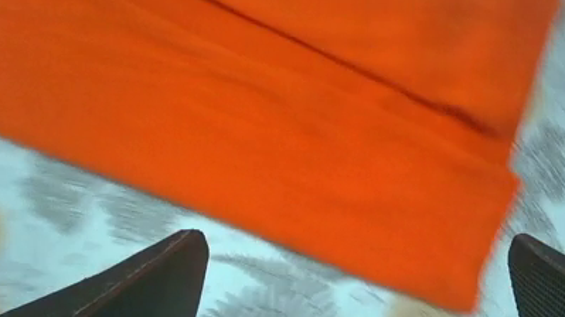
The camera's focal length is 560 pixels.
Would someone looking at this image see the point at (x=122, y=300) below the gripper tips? yes
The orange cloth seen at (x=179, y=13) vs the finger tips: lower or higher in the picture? higher
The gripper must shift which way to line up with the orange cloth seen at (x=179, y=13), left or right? left
